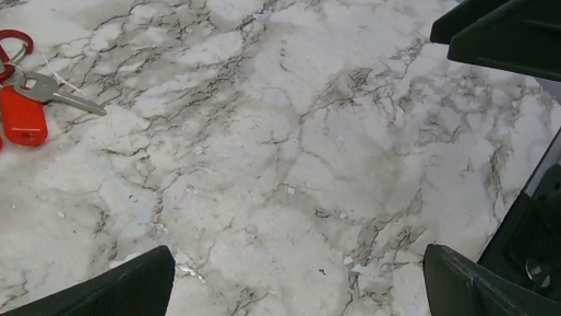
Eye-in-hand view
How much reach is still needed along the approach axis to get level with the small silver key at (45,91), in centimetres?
14.9 cm

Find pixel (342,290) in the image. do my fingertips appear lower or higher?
higher

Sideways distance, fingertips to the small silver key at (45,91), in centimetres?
left: 16.8 cm

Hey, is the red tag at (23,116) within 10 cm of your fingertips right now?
no

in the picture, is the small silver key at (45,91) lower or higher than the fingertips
higher

